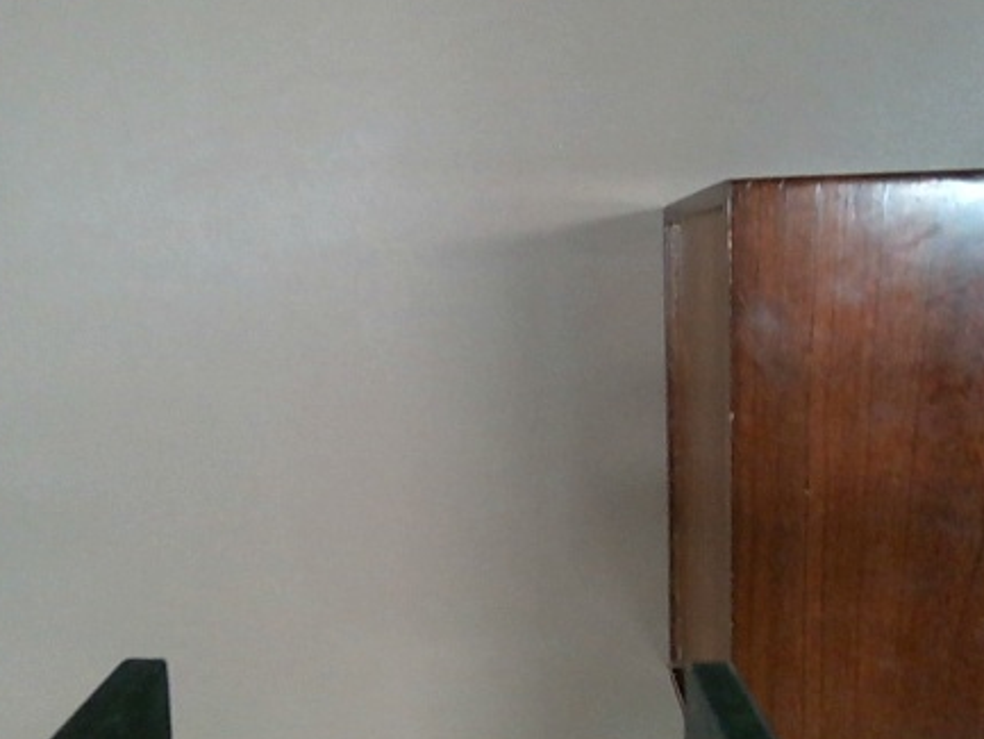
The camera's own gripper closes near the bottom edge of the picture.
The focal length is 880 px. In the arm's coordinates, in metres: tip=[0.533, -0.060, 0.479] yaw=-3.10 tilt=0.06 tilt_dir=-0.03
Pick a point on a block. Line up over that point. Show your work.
Block: at (937, 371)
Where the gripper would land: (512, 405)
Error right in the picture ≈ 0.211 m
Error up in the picture ≈ 0.038 m
Picture right, in the arm's axes = (cos(yaw), sin(yaw)) = (cos(-3.10), sin(-3.10)) = (-0.999, -0.042)
Picture up, in the arm's axes = (-sin(yaw), cos(yaw)) = (0.042, -0.999)
Move = error right × picture right + error up × picture up = 0.211 × (-0.999, -0.042) + 0.038 × (0.042, -0.999) = (-0.209, -0.047) m
New position = tip + move = (0.533, -0.060) + (-0.209, -0.047) = (0.324, -0.107) m
Length of the move = √((-0.209)² + (-0.047)²) = 0.214 m
Already lined up (within 0.02 m)? 0.214 ≥ 0.02, so no
